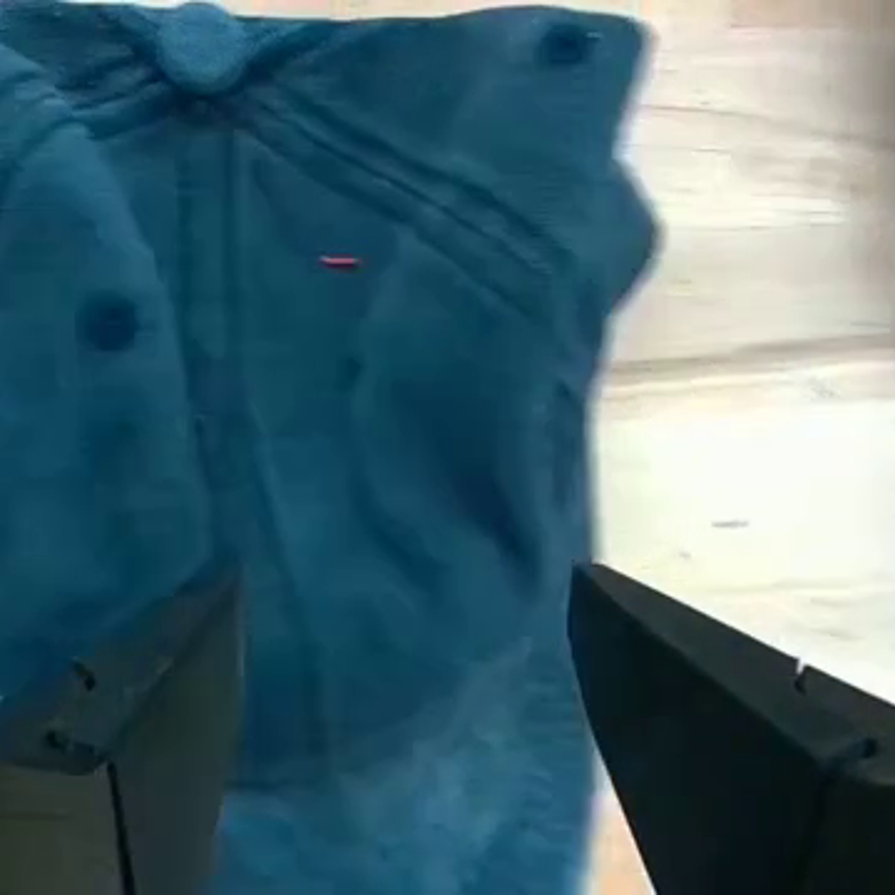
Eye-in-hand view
Prompt: A gripper heading camera-right to come level with the blue hat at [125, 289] halts here. Which error is this, stopped short or overshot?
Response: Overshot.

Prompt: With col = int(2 * x / width), which index would the blue hat get, column 0 or column 1?
Response: Column 0.

Prompt: Zoomed in at the bottom of this image and scrolling up, which of the top button at [202, 45] or the blue hat comes into view first?
Response: The blue hat.

